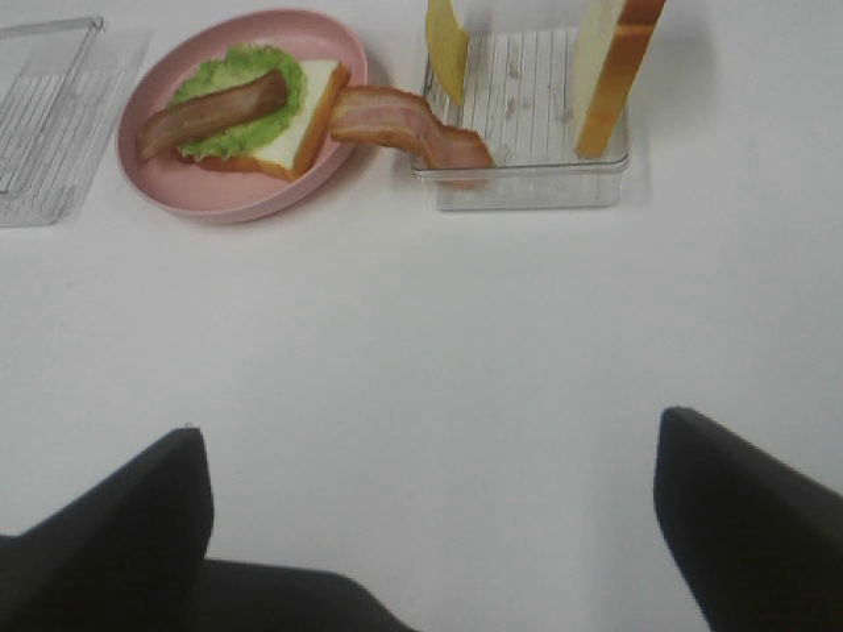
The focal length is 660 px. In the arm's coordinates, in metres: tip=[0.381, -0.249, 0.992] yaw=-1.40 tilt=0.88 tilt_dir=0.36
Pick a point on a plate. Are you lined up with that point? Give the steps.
Plate: at (186, 190)
Spot straight below the gripper: (516, 580)
Offset right in the image ≈ -0.226 m
Offset up in the image ≈ 0.274 m
Image right, in the arm's axes = (cos(yaw), sin(yaw)) = (cos(-1.40), sin(-1.40)) = (0.170, -0.985)
Image up, in the arm's axes = (-sin(yaw), cos(yaw)) = (0.985, 0.170)
Move = offset right × image right + offset up × image up = -0.226 × (0.170, -0.985) + 0.274 × (0.985, 0.170) = (0.231, 0.269) m
Target = tip + move = (0.381, -0.249) + (0.231, 0.269) = (0.612, 0.020) m
Length of the move = √(0.231² + 0.269²) = 0.355 m
Lined up (within 0.02 m)? 0.355 ≥ 0.02, so no
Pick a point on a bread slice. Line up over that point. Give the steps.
Bread slice: at (285, 158)
Spot straight below the gripper: (516, 580)
Offset right in the image ≈ -0.140 m
Offset up in the image ≈ 0.275 m
Image right, in the arm's axes = (cos(yaw), sin(yaw)) = (cos(-1.40), sin(-1.40)) = (0.170, -0.985)
Image up, in the arm's axes = (-sin(yaw), cos(yaw)) = (0.985, 0.170)
Move = offset right × image right + offset up × image up = -0.140 × (0.170, -0.985) + 0.275 × (0.985, 0.170) = (0.247, 0.185) m
Target = tip + move = (0.381, -0.249) + (0.247, 0.185) = (0.628, -0.064) m
Length of the move = √(0.247² + 0.185²) = 0.309 m
Lined up before the move (within 0.02 m)? 0.309 ≥ 0.02, so no
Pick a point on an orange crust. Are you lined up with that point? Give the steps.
Orange crust: at (239, 163)
Spot straight below the gripper: (516, 580)
Offset right in the image ≈ -0.180 m
Offset up in the image ≈ 0.283 m
Image right, in the arm's axes = (cos(yaw), sin(yaw)) = (cos(-1.40), sin(-1.40)) = (0.170, -0.985)
Image up, in the arm's axes = (-sin(yaw), cos(yaw)) = (0.985, 0.170)
Move = offset right × image right + offset up × image up = -0.180 × (0.170, -0.985) + 0.283 × (0.985, 0.170) = (0.248, 0.225) m
Target = tip + move = (0.381, -0.249) + (0.248, 0.225) = (0.629, -0.024) m
Length of the move = √(0.248² + 0.225²) = 0.335 m
Lined up (within 0.02 m)? 0.335 ≥ 0.02, so no
